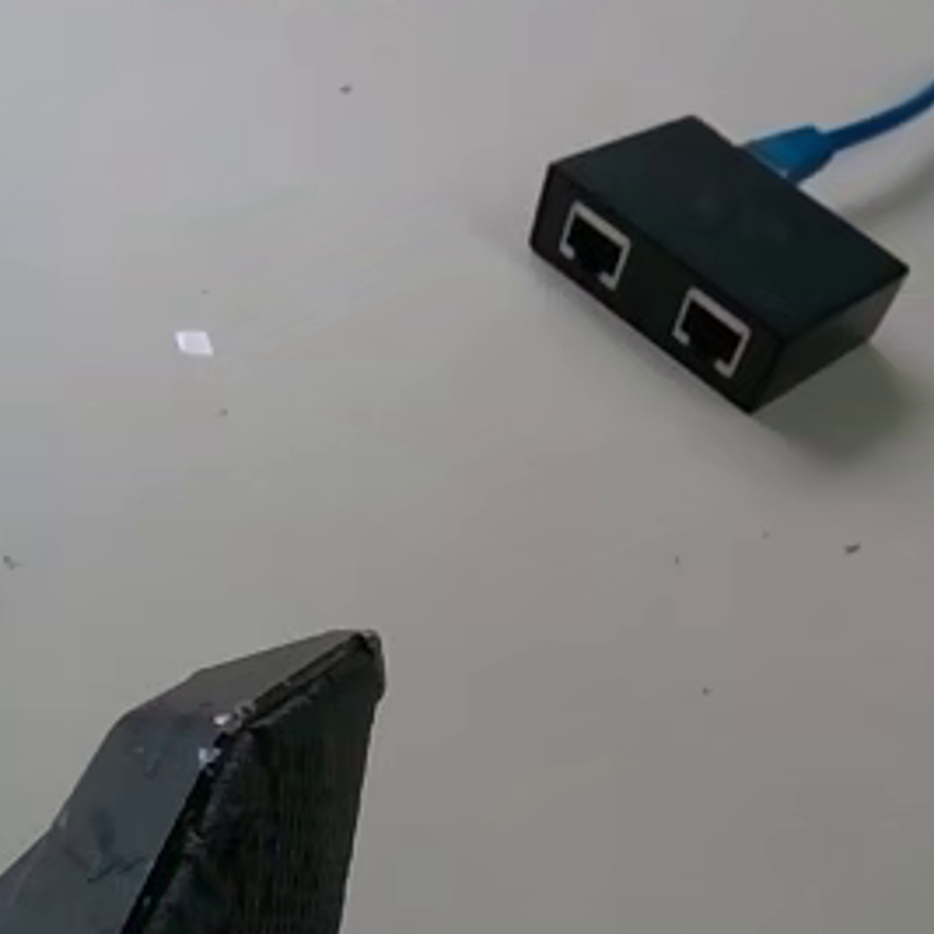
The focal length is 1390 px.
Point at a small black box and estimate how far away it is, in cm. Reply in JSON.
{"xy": [669, 222], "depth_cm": 25.0}
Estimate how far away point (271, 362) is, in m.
0.217
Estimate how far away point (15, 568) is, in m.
0.173
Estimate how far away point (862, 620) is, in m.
0.221
